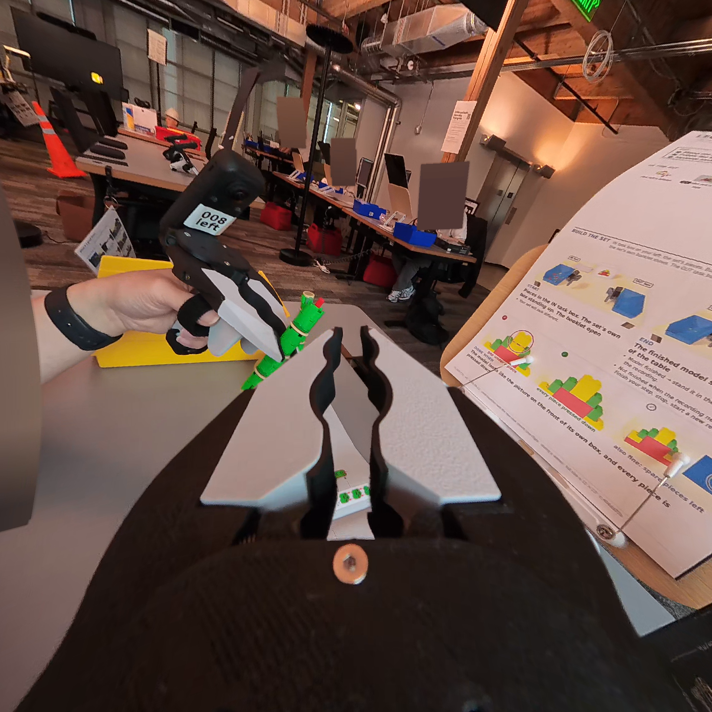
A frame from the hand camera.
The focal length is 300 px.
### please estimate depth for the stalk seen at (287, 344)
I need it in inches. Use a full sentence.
The stalk seen at (287, 344) appears at a camera distance of 10 inches.

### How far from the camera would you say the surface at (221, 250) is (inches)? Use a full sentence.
The camera sees the surface at (221, 250) at a depth of 11 inches.

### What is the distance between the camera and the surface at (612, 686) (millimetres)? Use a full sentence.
From where the picture was taken, the surface at (612, 686) is about 38 millimetres away.

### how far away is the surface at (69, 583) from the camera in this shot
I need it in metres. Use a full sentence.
Along the camera's viewing axis, the surface at (69, 583) is 0.25 metres out.

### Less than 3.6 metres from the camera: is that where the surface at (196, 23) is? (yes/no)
No

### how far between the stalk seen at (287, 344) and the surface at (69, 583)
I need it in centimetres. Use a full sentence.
In the real scene, the stalk seen at (287, 344) and the surface at (69, 583) are separated by 27 centimetres, point to point.

